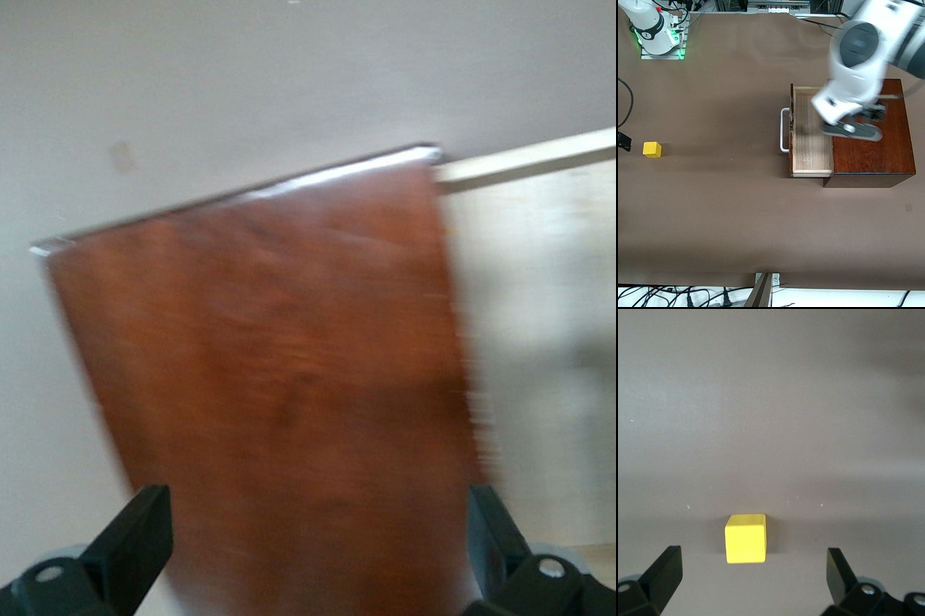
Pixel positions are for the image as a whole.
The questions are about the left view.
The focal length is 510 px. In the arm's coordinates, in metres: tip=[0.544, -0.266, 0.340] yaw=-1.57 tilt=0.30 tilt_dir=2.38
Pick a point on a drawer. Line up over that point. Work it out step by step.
Drawer: at (569, 348)
Spot straight below the gripper: (381, 350)
Error right in the image ≈ 0.122 m
Error up in the image ≈ -0.026 m
Image right, in the arm's axes = (cos(yaw), sin(yaw)) = (cos(-1.57), sin(-1.57)) = (0.001, -1.000)
Image up, in the arm's axes = (-sin(yaw), cos(yaw)) = (1.000, 0.001)
Move = error right × image right + error up × image up = 0.122 × (0.001, -1.000) + (-0.026) × (1.000, 0.001) = (-0.026, -0.122) m
Target = tip + move = (0.544, -0.266) + (-0.026, -0.122) = (0.518, -0.388) m
Distance to move = √((-0.026)² + (-0.122)²) = 0.125 m
Already lined up (within 0.02 m)? 0.125 ≥ 0.02, so no
